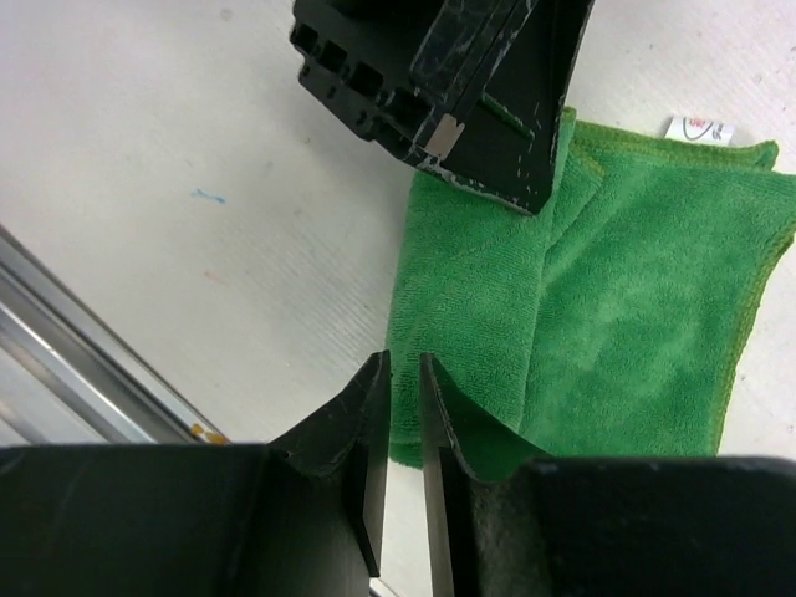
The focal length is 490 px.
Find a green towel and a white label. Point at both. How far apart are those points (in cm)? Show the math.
Green towel: pixel (592, 320), depth ≈ 21.1 cm
White label: pixel (684, 129), depth ≈ 21.5 cm
Difference across the image ≈ 9.5 cm
Depth difference = 21.5 − 21.1 = 0.4 cm
Distance = √(difference across the image² + depth difference²) = √(9.5² + 0.4²) = 9.5 cm
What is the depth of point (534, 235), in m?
0.190
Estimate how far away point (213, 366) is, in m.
0.241
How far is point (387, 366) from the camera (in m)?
0.143
